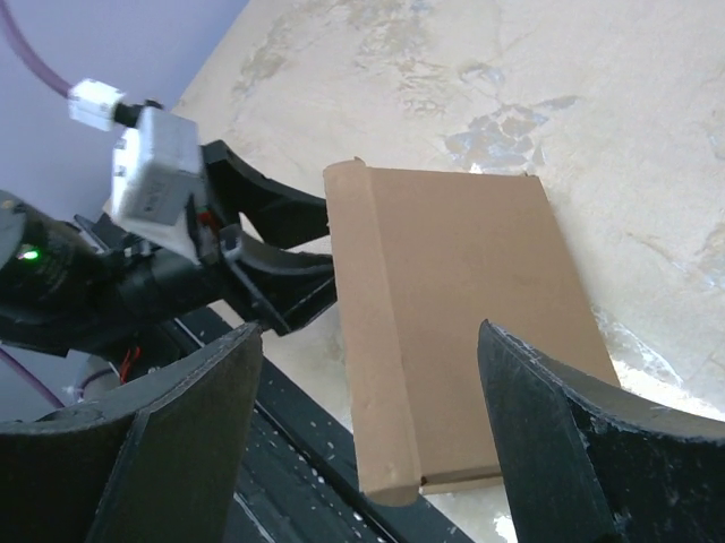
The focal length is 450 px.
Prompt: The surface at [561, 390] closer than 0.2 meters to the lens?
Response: Yes.

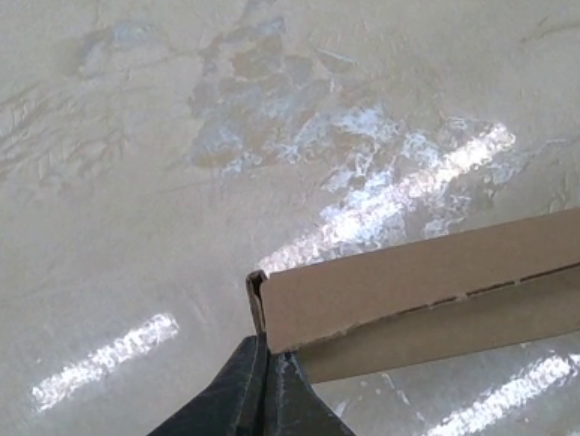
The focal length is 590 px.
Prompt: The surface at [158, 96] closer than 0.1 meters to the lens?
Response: No.

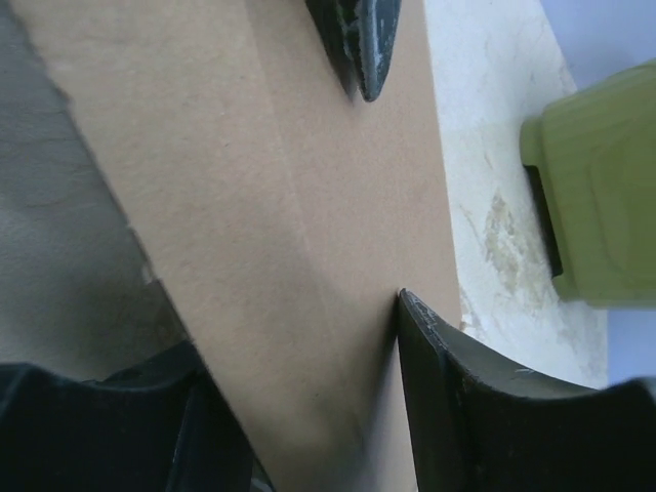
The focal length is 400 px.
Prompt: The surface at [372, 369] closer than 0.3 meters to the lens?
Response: Yes.

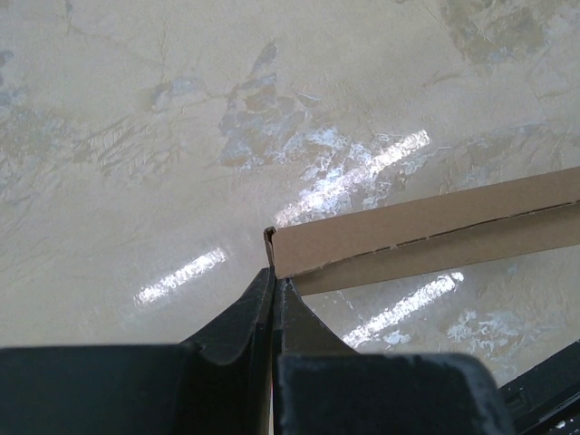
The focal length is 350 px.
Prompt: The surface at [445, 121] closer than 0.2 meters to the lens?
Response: No.

